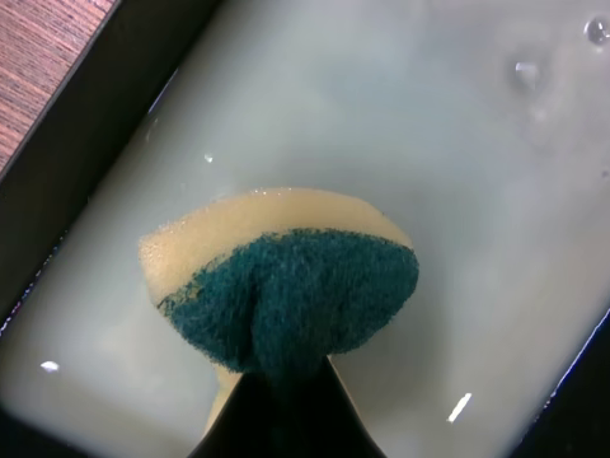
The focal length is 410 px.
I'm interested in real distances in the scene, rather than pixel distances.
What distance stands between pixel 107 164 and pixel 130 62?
3.3 centimetres

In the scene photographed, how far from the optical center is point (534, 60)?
140 mm

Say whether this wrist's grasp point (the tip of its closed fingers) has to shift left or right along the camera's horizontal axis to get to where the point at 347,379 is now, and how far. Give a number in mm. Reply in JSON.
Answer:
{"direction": "right", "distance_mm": 18}

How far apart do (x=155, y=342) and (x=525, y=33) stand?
6.17 inches

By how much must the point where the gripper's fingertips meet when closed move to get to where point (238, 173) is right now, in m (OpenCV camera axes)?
(-0.017, -0.051, 0.031)

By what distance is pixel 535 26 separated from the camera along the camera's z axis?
0.14 meters

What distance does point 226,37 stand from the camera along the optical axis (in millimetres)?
121

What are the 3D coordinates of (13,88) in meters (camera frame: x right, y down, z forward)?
(-0.084, -0.040, 0.115)

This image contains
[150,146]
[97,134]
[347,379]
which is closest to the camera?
[97,134]

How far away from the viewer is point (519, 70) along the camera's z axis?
139mm

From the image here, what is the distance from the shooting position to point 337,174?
13.2 centimetres

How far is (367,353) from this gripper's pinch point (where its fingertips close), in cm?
5.3

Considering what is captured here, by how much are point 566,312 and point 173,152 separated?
0.15 metres

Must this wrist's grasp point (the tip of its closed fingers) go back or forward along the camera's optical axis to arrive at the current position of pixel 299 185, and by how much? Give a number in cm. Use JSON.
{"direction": "forward", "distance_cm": 3.4}

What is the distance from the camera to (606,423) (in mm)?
136

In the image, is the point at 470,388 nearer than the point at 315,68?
No

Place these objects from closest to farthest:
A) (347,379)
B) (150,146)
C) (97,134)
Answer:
(97,134)
(150,146)
(347,379)

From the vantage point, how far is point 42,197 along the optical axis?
9.5 cm

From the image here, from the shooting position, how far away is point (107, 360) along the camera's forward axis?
0.12 meters

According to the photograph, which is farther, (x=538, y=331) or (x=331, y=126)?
(x=538, y=331)

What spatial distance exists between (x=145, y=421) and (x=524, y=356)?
13.3cm

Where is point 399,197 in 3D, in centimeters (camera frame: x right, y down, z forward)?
(3.1, -1.0, 13.6)

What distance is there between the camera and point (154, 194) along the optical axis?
0.399 feet

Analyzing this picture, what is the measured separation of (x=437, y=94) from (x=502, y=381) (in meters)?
0.10

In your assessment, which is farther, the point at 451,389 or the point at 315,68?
the point at 451,389

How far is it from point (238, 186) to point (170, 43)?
0.04 meters

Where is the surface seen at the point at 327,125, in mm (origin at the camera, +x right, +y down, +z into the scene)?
(7, -32, 130)
